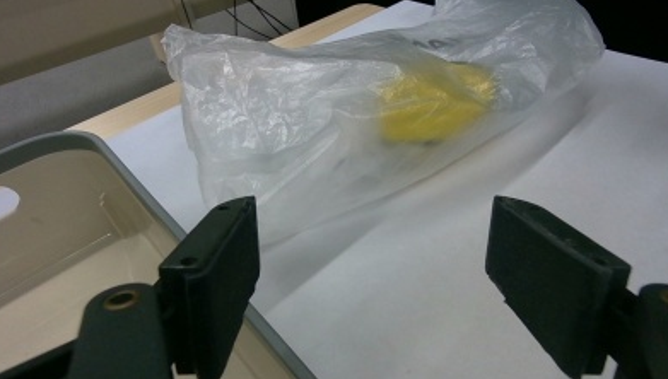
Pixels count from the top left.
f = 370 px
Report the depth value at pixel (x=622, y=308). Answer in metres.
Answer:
0.07 m
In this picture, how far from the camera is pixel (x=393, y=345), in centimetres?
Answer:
21 cm
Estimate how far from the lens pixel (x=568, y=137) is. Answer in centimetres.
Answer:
32 cm
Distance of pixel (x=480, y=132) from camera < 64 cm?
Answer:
yep
